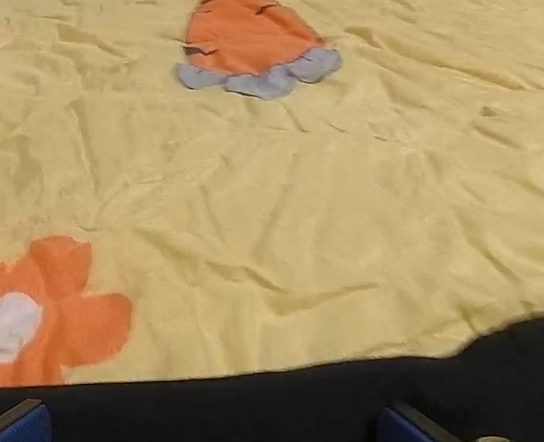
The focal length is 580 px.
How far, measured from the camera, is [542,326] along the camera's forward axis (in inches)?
6.38

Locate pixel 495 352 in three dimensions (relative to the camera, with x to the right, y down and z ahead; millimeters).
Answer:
(66, 37, 157)

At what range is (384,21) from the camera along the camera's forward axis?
15.57 inches

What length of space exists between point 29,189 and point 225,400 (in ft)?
0.550

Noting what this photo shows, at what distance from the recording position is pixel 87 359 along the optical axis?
184mm

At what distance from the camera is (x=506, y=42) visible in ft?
1.206

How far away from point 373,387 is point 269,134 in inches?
6.49

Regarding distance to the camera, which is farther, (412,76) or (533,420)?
(412,76)

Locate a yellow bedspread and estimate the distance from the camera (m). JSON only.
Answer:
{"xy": [306, 186], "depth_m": 0.252}

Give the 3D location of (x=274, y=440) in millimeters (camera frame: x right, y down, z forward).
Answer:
(1, 55, 138)

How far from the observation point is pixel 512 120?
29.0 cm

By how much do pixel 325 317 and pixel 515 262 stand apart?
0.265 ft

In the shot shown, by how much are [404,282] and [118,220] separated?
4.72 inches

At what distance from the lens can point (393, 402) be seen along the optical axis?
0.137 metres

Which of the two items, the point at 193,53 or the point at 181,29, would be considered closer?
the point at 193,53

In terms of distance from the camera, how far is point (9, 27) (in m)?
0.449

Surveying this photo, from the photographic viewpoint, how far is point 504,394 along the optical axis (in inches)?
5.58

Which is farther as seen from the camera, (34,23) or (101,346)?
(34,23)
